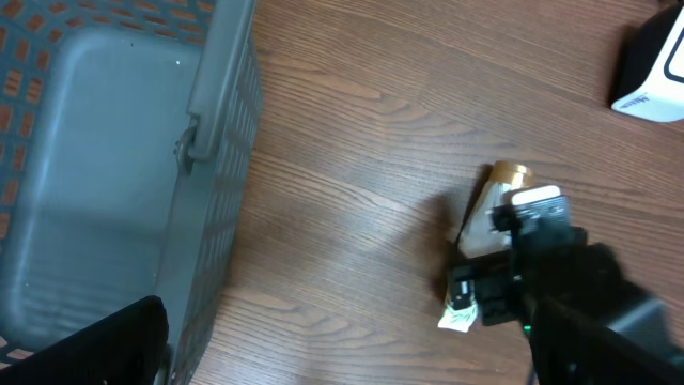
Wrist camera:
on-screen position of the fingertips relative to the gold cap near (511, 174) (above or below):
below
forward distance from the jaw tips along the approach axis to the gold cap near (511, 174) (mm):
311
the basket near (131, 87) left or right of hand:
left
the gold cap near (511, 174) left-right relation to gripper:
right
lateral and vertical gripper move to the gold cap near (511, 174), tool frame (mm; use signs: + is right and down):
201, 90
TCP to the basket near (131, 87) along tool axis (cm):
35
